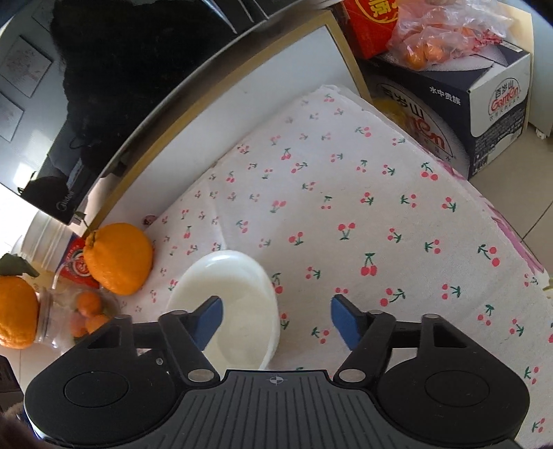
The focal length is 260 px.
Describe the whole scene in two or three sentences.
A table is covered with a white cloth printed with small red cherries and green leaves, and a smooth white object sits on it close to a black gripper. Orange fruit is at the left, next to what looks like a reflective surface. A dark box with a clear bag of orange fruit on it is at the top right, next to something red.
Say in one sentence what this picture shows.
A black gripper reaches over a table with a cherry-patterned white cloth, where a plain white rounded object sits near some orange fruit and a box.
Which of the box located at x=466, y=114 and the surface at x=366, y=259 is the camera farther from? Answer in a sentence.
Of the box located at x=466, y=114 and the surface at x=366, y=259, the camera is farther from the box located at x=466, y=114.
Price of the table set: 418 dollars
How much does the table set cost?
The table set costs 418 dollars.
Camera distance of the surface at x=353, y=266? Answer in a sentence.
Along the camera's viewing axis, the surface at x=353, y=266 is 182 mm out.
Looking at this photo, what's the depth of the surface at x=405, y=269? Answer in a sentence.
By my estimate, the surface at x=405, y=269 is 160 mm from the camera.
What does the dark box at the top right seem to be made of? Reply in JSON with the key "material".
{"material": "cardboard"}
